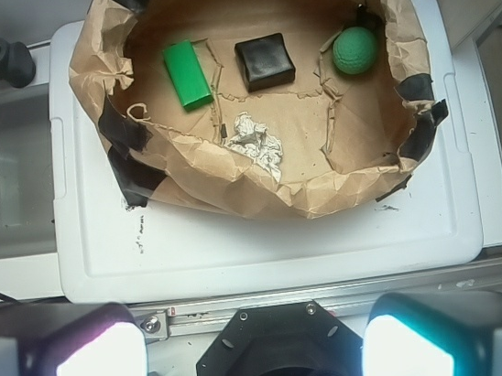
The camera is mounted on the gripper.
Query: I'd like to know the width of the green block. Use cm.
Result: 3.1 cm.
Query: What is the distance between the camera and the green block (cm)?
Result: 28.7 cm.
